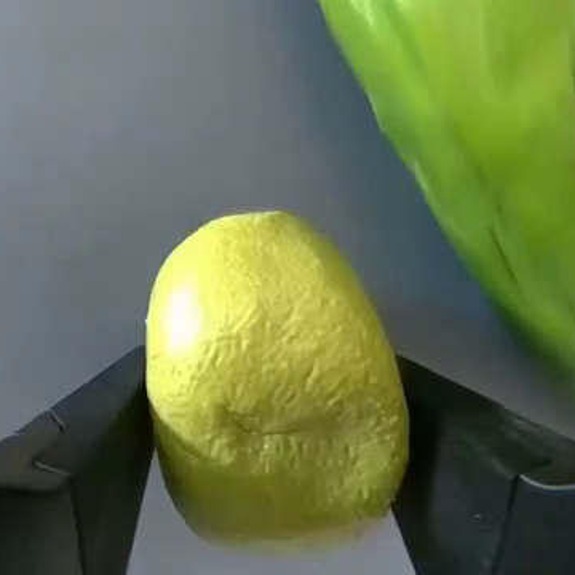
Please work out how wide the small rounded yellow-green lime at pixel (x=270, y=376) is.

3.8 centimeters, roughly.

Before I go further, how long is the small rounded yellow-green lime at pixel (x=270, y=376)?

It's about 5.4 centimeters long.

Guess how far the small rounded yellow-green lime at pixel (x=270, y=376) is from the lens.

Close to 7.4 centimeters.

